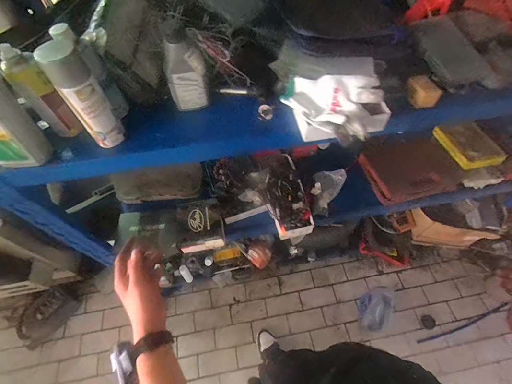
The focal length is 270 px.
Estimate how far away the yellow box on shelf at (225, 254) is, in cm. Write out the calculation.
Edge pixels: (213, 257), (240, 250)
Actual size ≈ 14.8 cm
Size in pixels = sqrt((240 - 213)^2 + (257 - 250)^2) = 28 px
Depth = focal length * actual size / size in pixels = 270 * 14.8 / 28 = 142.7 cm
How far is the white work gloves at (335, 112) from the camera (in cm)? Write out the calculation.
Edge pixels: (280, 101), (385, 101)
Actual size ≈ 21.4 cm
Size in pixels = 385 - 280 = 105 px
Depth = focal length * actual size / size in pixels = 270 * 21.4 / 105 = 55.0 cm
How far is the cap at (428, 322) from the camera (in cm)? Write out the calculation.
Edge pixels: (420, 321), (436, 321)
Actual size ≈ 8.8 cm
Size in pixels = 436 - 420 = 16 px
Depth = focal length * actual size / size in pixels = 270 * 8.8 / 16 = 148.5 cm
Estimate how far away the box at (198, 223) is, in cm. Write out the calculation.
Edge pixels: (201, 201), (201, 251)
Actual size ≈ 18.1 cm
Size in pixels = 251 - 201 = 50 px
Depth = focal length * actual size / size in pixels = 270 * 18.1 / 50 = 97.7 cm
